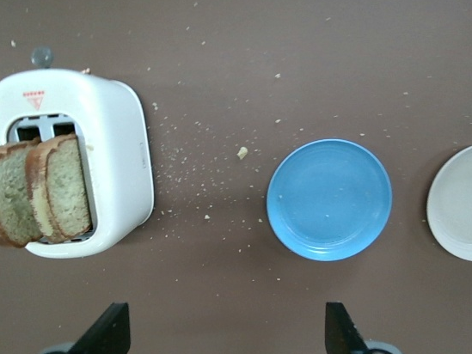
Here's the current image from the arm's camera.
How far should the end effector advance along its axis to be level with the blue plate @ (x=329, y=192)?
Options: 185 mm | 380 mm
380 mm
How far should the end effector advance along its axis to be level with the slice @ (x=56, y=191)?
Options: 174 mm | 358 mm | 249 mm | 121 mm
174 mm
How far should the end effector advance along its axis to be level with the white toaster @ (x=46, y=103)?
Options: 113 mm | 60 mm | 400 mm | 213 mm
213 mm
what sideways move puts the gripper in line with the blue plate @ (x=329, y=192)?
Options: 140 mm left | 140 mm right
140 mm right
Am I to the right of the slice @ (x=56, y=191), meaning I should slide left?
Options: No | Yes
Yes
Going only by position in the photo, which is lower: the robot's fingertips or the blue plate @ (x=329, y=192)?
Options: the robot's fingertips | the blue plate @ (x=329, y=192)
the robot's fingertips
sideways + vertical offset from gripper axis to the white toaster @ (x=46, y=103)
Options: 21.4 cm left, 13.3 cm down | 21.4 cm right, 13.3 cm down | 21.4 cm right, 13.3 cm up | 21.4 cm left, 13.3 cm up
21.4 cm left, 13.3 cm up
